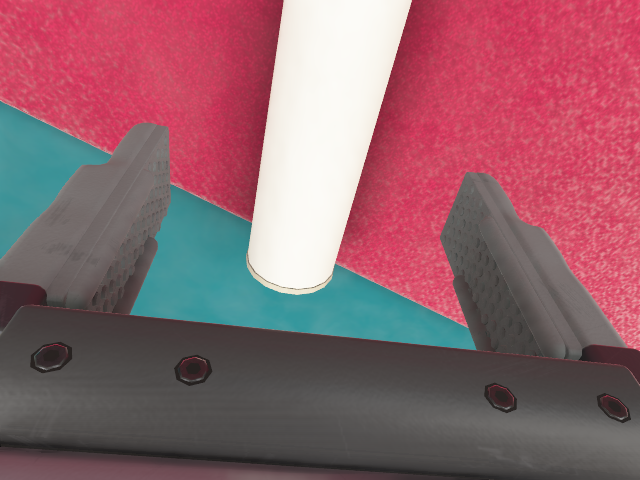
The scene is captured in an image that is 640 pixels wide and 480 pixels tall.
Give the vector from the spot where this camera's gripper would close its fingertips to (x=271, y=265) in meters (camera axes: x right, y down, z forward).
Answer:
(-0.034, 0.036, 0.180)

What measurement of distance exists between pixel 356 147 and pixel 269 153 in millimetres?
56

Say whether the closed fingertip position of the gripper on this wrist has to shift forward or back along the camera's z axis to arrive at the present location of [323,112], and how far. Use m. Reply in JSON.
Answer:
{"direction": "forward", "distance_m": 0.107}

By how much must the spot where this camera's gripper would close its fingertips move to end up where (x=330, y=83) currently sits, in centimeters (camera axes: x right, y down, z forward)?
(0.7, -6.8, 9.7)

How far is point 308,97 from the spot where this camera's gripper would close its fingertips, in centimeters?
12.2

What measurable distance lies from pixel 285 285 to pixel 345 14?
0.188 metres

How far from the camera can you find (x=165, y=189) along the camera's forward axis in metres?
0.141

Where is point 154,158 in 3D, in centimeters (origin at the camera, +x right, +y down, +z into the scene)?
(-4.6, -2.3, 12.7)

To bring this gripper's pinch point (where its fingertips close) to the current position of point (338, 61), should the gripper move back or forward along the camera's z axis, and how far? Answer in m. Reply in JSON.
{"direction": "forward", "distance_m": 0.090}

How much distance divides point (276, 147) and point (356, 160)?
51mm

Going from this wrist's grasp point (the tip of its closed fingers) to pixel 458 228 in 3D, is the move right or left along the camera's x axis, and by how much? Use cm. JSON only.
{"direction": "right", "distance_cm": 4.7}

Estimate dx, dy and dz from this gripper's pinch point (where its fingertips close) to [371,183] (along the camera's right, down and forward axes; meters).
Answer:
(0.043, -0.028, 0.217)

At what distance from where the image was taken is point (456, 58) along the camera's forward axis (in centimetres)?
31.2

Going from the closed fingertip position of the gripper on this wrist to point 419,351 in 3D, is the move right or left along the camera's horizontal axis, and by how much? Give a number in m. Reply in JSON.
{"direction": "right", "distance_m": 0.016}

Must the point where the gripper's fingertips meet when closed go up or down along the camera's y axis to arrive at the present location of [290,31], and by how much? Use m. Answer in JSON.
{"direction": "up", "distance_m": 0.095}

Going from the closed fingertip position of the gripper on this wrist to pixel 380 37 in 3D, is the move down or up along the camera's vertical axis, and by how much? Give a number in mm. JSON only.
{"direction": "up", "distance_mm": 89}

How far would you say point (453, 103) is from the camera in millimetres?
331

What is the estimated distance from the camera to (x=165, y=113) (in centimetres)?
33.0

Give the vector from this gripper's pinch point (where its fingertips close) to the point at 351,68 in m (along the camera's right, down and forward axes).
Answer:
(0.018, -0.074, 0.093)

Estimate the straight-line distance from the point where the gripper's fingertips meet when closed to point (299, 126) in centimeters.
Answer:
12.6
